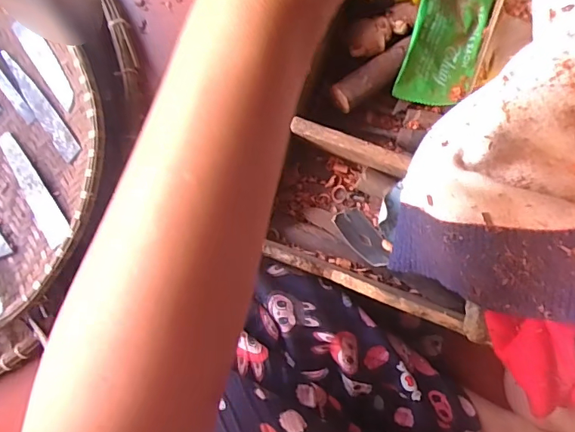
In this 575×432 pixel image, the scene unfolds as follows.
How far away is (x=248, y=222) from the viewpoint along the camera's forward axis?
6.62 inches

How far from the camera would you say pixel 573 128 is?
9.02 inches

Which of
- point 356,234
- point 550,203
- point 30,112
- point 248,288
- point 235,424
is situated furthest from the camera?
point 30,112

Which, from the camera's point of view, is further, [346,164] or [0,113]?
[0,113]

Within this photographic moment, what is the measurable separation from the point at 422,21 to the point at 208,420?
0.313 meters

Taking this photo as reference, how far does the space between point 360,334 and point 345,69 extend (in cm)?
22.1

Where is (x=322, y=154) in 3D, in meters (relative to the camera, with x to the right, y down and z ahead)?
(0.029, -0.052, 0.386)

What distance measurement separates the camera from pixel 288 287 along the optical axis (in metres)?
0.314

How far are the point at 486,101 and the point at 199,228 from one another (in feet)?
0.587

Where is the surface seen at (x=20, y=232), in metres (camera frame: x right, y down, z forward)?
(-0.241, 0.015, 0.411)

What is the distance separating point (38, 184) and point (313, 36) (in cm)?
35.0

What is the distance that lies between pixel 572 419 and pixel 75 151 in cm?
43.6

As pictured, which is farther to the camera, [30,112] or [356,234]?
[30,112]

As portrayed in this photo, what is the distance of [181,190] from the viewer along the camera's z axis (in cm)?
14.7

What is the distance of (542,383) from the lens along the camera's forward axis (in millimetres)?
255

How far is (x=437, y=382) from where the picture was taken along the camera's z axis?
349 millimetres

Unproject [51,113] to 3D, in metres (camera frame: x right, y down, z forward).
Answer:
(-0.215, -0.093, 0.416)

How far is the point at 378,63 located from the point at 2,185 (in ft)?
1.155

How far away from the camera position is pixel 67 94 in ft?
1.350

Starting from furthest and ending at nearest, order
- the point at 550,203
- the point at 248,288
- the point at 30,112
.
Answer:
the point at 30,112
the point at 550,203
the point at 248,288

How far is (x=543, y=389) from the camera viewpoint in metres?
0.254

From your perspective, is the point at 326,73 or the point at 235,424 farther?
the point at 326,73

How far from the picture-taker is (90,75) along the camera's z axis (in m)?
0.395
